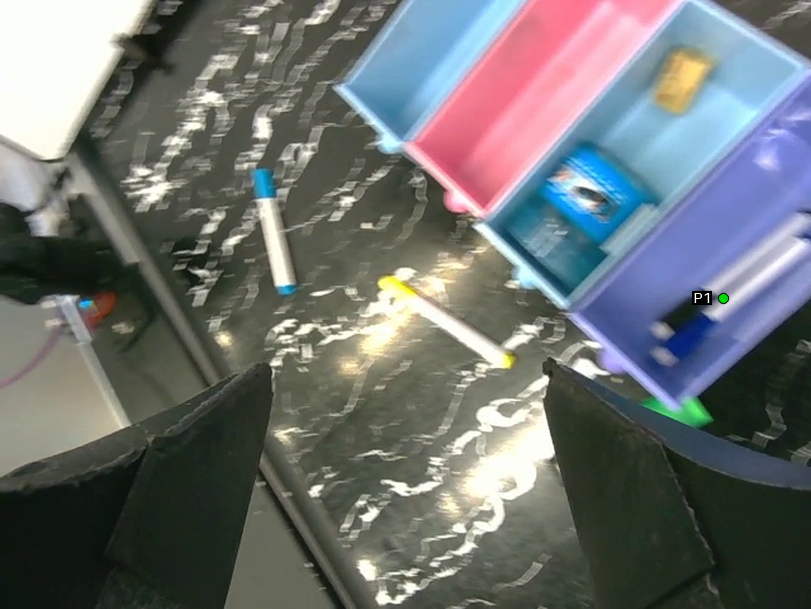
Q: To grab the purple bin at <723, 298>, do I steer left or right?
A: Right.
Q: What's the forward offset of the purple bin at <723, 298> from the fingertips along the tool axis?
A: 120 mm.
